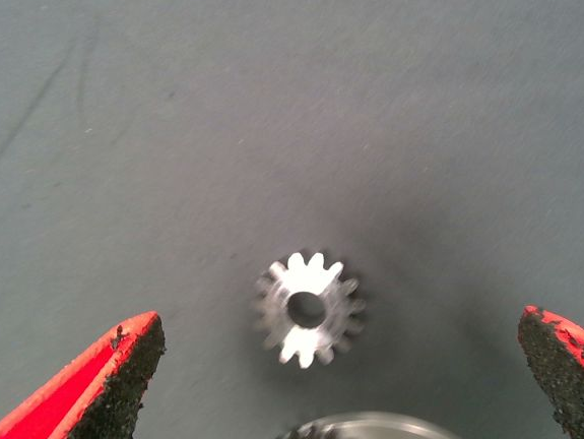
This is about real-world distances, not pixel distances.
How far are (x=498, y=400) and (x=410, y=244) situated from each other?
0.077 meters

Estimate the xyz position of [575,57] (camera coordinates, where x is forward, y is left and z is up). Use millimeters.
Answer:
(153, -116, 66)

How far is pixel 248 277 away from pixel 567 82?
15.4cm

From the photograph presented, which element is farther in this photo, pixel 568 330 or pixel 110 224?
pixel 110 224

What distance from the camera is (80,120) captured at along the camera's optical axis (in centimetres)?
17.2

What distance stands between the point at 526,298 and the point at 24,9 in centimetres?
24.7

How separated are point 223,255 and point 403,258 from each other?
74mm

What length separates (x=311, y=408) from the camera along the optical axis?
16.2 cm

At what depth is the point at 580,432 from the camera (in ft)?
0.236

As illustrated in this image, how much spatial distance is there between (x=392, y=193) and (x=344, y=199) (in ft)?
0.064

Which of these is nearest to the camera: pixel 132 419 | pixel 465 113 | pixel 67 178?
pixel 132 419

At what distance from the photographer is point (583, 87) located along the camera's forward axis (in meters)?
0.154

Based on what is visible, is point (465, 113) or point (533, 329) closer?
point (533, 329)

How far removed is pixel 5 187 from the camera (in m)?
0.174

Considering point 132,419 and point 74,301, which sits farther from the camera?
point 74,301

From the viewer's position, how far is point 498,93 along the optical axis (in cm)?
15.2

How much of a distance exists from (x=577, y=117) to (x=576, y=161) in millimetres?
18

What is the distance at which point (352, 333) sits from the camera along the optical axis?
0.517ft

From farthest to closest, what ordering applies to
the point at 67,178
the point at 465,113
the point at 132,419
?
the point at 67,178
the point at 465,113
the point at 132,419

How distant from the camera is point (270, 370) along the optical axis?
163 mm

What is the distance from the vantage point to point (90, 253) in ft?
0.561

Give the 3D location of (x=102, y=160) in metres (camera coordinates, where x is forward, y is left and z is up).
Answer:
(0.171, 0.082, 0.026)

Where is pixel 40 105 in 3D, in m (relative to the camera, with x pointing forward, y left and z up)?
(0.173, 0.109, 0.050)
